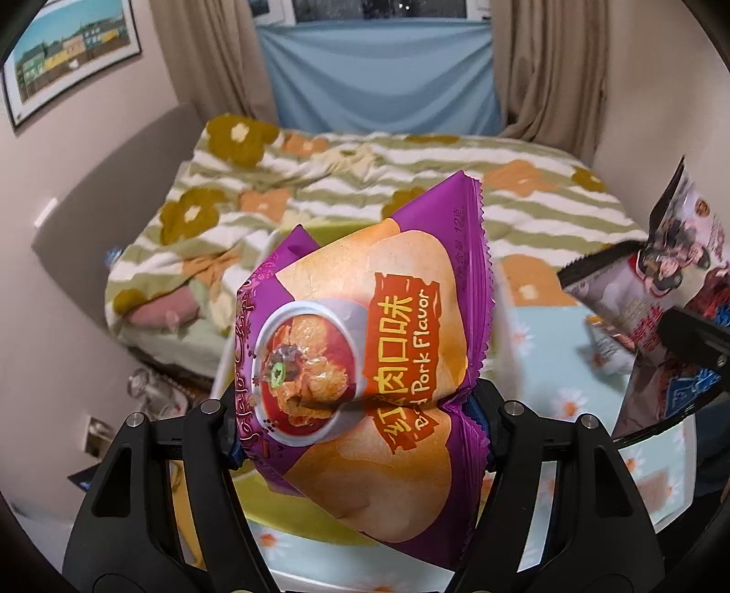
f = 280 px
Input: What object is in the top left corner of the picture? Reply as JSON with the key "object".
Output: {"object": "framed picture"}
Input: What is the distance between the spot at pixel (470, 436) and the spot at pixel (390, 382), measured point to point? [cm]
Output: 2.9 centimeters
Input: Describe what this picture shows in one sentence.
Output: A black gripper holds a purple and orange snack packet above a table with a daisy-patterned cover, with a bed and a curtained window in the background.
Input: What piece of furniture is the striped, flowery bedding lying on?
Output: A bed
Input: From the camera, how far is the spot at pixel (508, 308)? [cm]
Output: 23.4 centimeters
